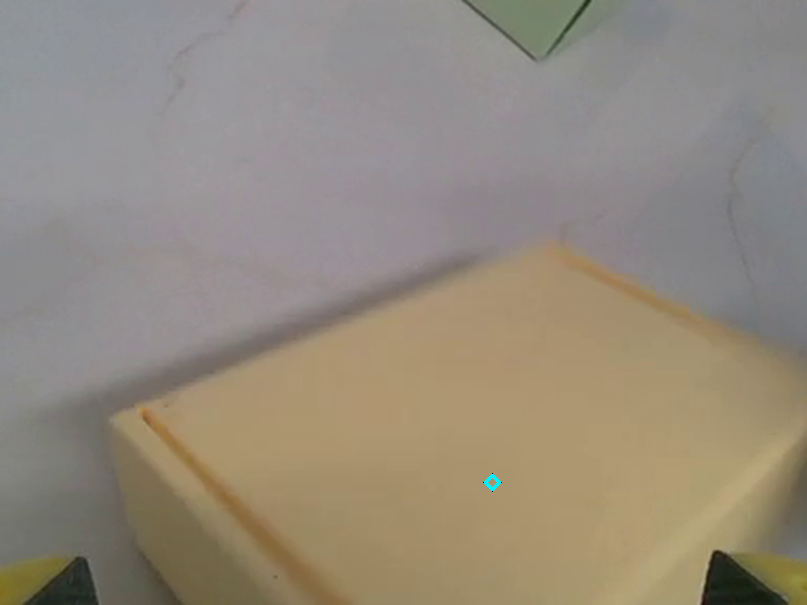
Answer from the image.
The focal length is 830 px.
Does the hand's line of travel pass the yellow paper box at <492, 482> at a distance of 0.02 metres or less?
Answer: no
